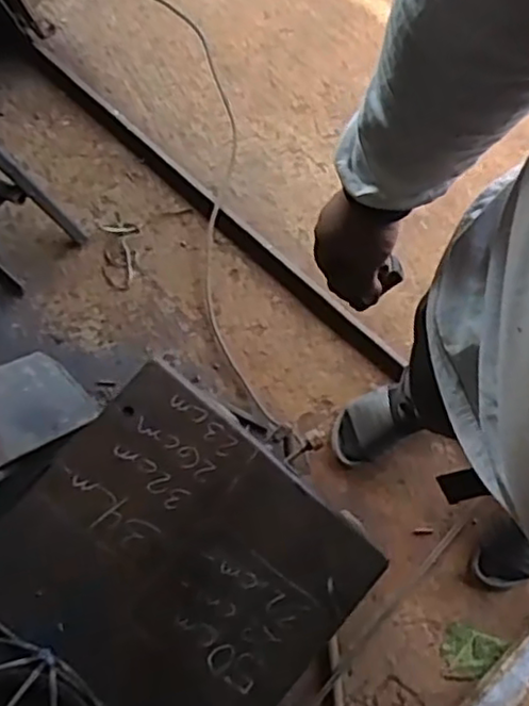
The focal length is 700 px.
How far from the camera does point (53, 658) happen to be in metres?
0.682

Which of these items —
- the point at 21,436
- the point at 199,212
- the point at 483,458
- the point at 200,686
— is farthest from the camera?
the point at 199,212

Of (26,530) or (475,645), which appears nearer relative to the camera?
(26,530)

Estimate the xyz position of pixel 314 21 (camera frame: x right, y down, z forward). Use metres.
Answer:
(0.115, -0.729, 1.528)

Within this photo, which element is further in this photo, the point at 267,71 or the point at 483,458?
the point at 267,71

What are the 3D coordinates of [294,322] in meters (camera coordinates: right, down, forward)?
(0.061, -0.059, 1.316)

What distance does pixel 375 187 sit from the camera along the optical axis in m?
0.495

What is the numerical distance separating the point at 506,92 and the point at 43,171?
119.7cm

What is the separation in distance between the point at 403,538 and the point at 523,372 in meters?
0.980

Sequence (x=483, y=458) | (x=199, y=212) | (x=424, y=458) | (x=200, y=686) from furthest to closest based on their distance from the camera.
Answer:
(x=199, y=212)
(x=424, y=458)
(x=200, y=686)
(x=483, y=458)

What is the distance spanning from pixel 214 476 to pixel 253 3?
1.203 metres

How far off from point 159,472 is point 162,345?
608 millimetres

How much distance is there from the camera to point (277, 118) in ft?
4.737

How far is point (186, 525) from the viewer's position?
0.731m

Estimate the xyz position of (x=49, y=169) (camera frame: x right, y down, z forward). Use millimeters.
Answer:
(-404, -352, 1401)

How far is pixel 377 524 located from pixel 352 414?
7.83 inches

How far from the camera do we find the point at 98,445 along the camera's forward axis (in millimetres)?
743

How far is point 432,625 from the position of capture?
1.183m

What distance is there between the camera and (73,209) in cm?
138.1

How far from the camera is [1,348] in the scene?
4.441 ft

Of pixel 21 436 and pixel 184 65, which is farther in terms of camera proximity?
pixel 184 65

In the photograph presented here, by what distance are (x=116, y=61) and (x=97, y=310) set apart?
526mm

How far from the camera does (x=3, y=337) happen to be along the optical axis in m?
1.356
